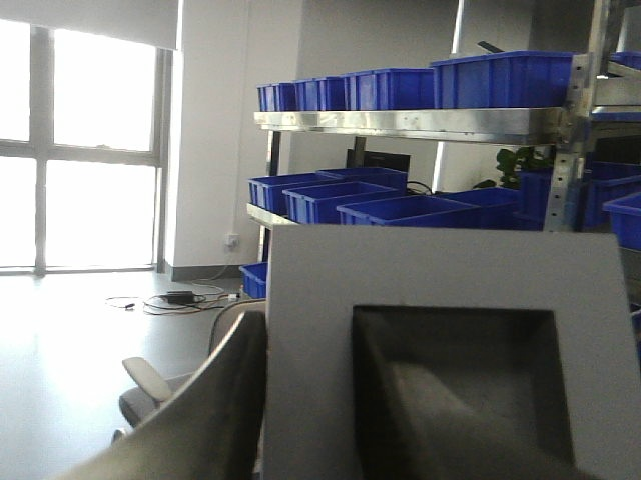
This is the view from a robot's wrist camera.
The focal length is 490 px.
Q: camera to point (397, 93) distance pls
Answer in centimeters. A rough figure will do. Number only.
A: 175
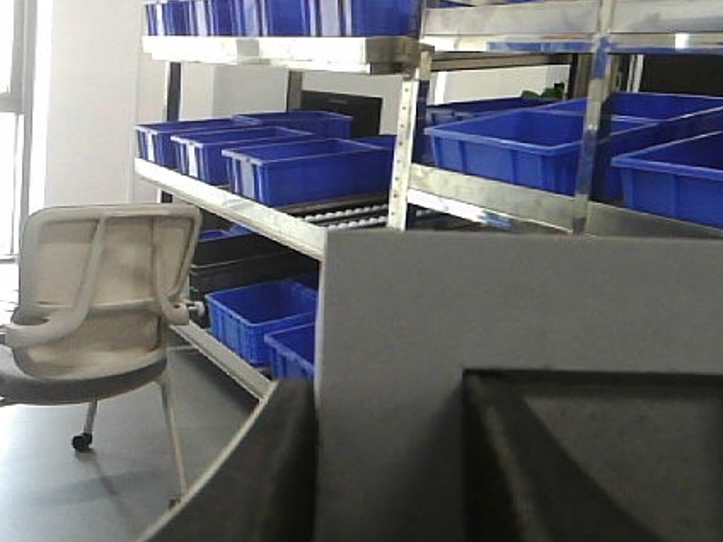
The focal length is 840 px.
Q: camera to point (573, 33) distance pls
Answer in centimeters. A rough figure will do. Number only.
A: 175
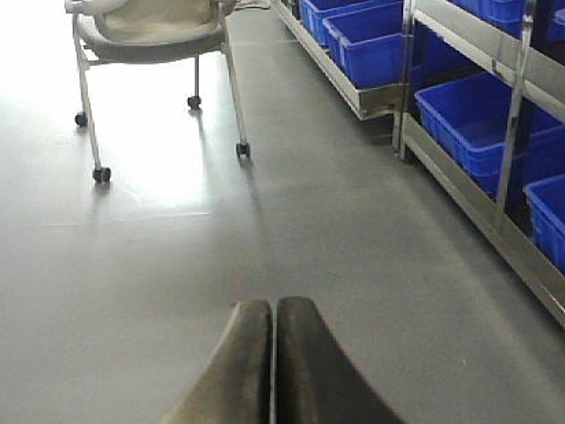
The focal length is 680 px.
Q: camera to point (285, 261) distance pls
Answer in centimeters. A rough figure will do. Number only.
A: 178
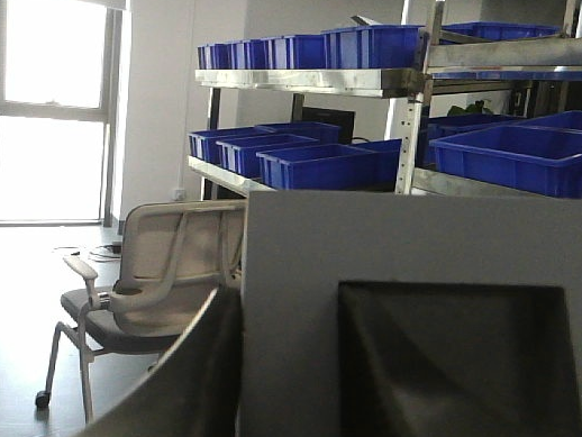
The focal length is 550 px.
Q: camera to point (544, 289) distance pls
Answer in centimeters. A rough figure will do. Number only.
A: 11
